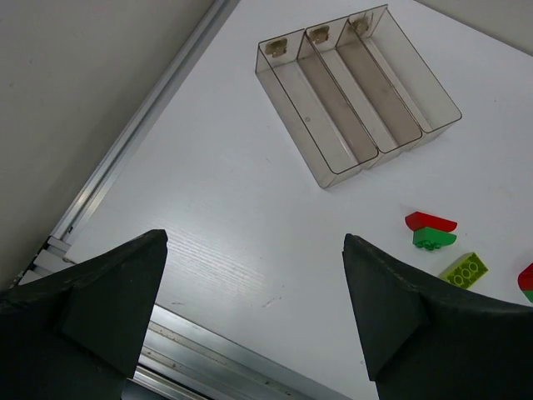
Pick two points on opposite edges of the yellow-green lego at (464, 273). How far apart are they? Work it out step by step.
Real span ≈ 3.7 cm
Endpoints: (455, 262), (472, 283)
Span in the image = √((472 - 455)² + (283 - 262)²) = 27 px
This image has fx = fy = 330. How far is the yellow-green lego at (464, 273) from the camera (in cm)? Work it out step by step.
Depth = focal length · real span / span in the image = 330 · 3.7 / 27 = 45.2 cm
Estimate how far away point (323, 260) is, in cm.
45.3
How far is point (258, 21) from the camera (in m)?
0.56
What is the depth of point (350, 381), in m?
0.41
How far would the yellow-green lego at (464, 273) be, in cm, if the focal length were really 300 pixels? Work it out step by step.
Depth = focal length · real span / span in the image = 300 · 3.7 / 27 = 41.1 cm
